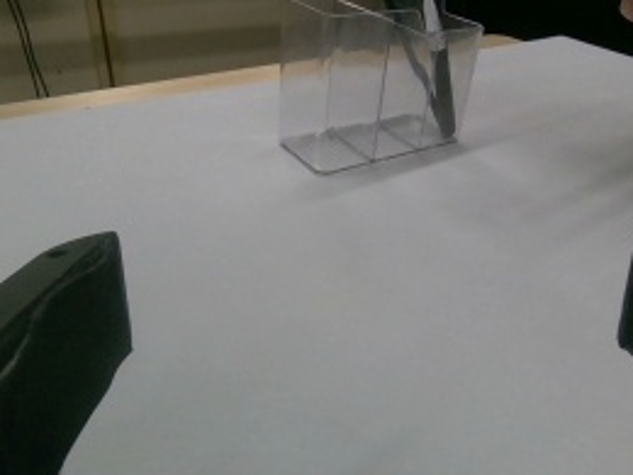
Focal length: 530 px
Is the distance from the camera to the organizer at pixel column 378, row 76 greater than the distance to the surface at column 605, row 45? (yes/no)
No
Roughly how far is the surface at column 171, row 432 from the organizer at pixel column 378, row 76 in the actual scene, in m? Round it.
It comes to 0.23 m.
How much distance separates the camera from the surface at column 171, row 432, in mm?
The camera is 186 mm from the surface at column 171, row 432.
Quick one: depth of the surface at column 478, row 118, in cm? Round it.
Estimated at 44 cm.
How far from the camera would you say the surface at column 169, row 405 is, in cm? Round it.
Its depth is about 20 cm.
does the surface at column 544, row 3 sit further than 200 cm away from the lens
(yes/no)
No
